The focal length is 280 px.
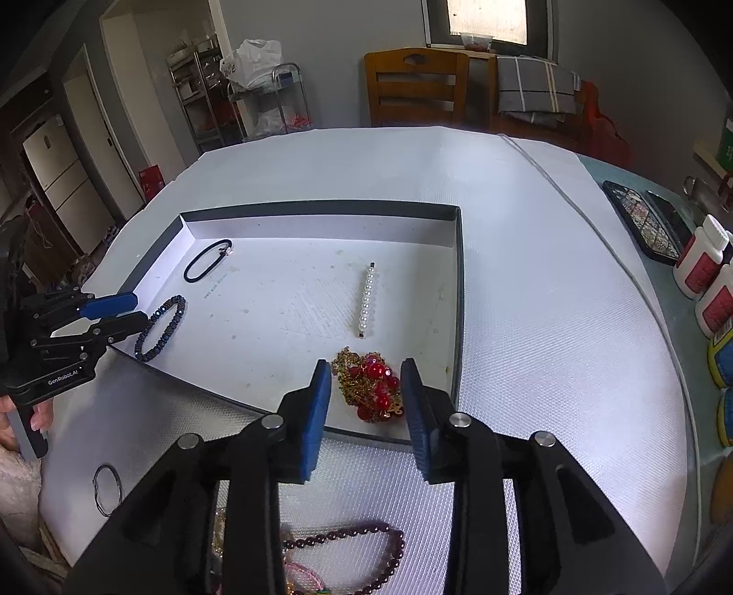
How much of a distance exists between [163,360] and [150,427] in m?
0.059

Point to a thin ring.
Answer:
(107, 487)

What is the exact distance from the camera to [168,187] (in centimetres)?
45.2

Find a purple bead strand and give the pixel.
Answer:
(357, 544)

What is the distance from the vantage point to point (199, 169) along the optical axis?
1.552 feet

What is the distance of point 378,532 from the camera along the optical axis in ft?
0.358

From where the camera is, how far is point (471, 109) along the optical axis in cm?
83.0

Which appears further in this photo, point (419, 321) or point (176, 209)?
point (176, 209)

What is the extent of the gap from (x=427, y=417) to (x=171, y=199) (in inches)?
21.34

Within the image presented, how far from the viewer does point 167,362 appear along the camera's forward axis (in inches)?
7.39

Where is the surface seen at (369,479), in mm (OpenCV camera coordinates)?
(3, 96, 129)

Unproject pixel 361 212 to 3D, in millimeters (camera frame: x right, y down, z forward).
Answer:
(-1, -71, 221)

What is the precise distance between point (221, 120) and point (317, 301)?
2466mm

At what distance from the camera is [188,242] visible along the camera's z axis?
11.04 inches

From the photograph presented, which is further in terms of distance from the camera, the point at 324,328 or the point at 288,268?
the point at 288,268

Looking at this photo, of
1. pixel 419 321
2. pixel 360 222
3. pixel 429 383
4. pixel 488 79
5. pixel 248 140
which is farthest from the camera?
pixel 248 140

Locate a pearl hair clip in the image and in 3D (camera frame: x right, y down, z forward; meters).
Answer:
(366, 300), at (0.002, 0.000, 0.193)

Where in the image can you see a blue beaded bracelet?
[161, 327]

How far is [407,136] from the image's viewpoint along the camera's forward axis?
403 mm

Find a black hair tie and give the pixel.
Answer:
(207, 265)

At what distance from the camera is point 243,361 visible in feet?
0.594

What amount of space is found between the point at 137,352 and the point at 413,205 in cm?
27.3
